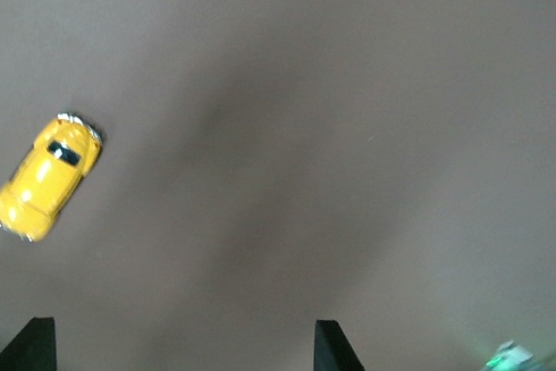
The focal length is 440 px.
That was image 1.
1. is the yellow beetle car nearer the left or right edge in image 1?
left
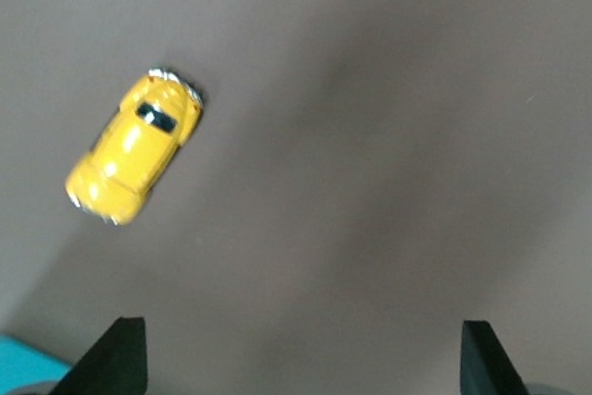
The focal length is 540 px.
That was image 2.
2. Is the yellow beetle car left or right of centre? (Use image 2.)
left
